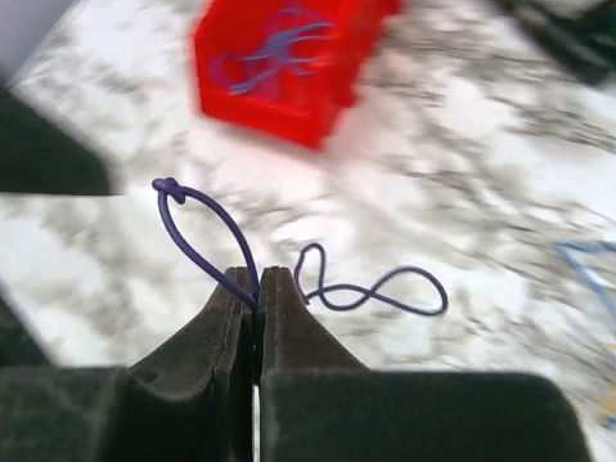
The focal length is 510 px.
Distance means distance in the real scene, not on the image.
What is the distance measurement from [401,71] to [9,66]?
1.596ft

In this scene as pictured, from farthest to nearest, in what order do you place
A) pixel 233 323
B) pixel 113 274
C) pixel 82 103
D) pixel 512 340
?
pixel 82 103
pixel 113 274
pixel 512 340
pixel 233 323

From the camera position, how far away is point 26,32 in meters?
0.58

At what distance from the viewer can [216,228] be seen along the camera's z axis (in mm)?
407

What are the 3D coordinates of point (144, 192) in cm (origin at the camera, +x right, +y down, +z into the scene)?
(-14.6, -3.4, 44.3)

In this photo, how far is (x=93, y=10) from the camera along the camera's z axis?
1.793 feet

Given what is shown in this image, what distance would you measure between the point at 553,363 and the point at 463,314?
2.23 inches

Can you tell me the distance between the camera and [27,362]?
42.6 cm

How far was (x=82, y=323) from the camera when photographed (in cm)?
42.0

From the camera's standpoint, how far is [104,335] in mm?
410

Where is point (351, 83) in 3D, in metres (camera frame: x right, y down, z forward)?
(0.033, -0.113, 0.383)

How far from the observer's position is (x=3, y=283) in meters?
0.46

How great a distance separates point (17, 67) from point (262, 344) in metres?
0.66

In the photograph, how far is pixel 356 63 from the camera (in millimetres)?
379

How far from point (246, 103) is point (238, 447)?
33.8 centimetres

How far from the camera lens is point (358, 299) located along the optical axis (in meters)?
0.35

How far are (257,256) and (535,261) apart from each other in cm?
19.2

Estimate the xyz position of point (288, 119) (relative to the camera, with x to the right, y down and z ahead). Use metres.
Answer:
(-0.014, -0.082, 0.367)

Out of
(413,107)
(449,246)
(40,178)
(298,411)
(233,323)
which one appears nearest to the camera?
(298,411)

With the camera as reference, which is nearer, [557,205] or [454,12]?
[557,205]

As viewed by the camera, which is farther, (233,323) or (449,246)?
(449,246)

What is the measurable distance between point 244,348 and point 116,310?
360 millimetres

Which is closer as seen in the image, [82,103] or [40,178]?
[40,178]
